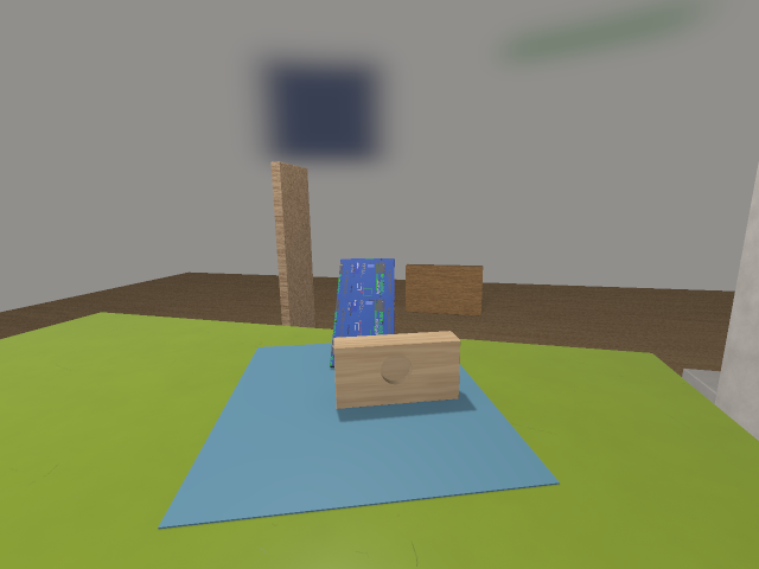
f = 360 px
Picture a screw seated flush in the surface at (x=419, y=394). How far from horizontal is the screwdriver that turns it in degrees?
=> 0°
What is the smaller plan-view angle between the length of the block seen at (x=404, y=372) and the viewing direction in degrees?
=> 83°
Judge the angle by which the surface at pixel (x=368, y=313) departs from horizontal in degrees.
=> 46°
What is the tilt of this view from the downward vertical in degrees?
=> 79°
